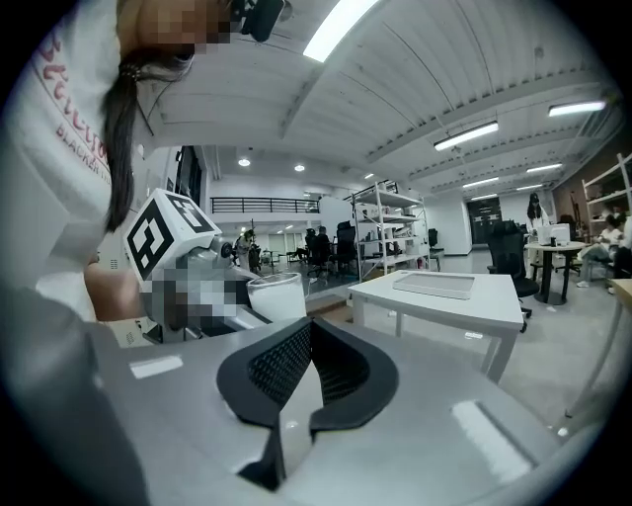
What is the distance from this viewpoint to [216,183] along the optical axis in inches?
232.80

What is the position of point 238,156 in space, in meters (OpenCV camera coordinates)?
(-3.093, -3.682, 4.933)

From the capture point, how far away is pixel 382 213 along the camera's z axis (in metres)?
2.18

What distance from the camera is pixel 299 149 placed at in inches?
81.91

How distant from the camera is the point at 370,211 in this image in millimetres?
2356

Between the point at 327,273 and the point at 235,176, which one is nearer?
the point at 327,273

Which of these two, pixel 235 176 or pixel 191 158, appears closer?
pixel 191 158

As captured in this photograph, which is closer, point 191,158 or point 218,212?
point 191,158

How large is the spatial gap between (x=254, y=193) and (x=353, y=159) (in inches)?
222.81

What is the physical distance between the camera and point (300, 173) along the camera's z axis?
22.320 ft

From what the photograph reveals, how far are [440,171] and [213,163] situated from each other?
7.58 meters

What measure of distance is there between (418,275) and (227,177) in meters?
8.09

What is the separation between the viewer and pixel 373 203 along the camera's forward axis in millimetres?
2645

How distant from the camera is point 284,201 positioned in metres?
7.31

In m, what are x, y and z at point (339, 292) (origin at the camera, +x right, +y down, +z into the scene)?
(0.380, 0.718, 2.466)

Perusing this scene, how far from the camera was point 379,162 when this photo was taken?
2.95m

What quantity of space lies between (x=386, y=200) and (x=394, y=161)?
48.41 inches

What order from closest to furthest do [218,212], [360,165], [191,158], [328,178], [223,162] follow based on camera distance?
[360,165] < [191,158] < [223,162] < [218,212] < [328,178]

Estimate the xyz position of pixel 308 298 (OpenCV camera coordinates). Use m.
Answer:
(-0.133, 0.792, 2.334)

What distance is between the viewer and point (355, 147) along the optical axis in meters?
2.41

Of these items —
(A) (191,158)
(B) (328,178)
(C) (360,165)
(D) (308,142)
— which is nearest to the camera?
(D) (308,142)

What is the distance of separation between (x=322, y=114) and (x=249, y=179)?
244.43 inches

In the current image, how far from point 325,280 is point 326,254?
0.57m
